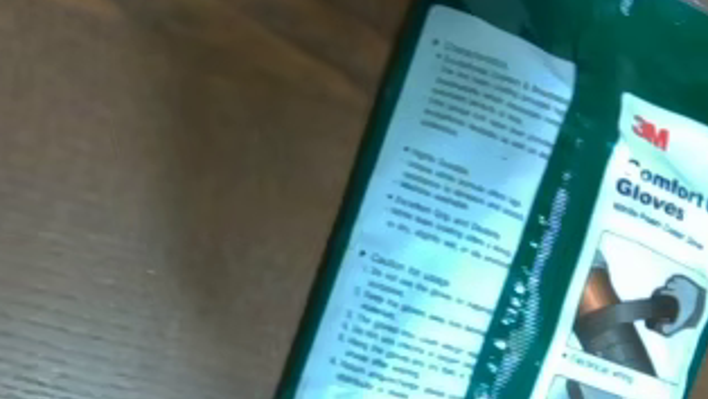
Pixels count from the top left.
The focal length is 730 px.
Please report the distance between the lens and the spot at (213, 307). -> about 216 millimeters
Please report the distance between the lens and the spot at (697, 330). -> about 241 millimeters
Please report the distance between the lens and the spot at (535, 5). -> about 235 millimeters
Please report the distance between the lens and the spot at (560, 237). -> about 226 millimeters
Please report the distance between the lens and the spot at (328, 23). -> about 227 millimeters
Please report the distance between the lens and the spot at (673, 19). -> about 248 millimeters
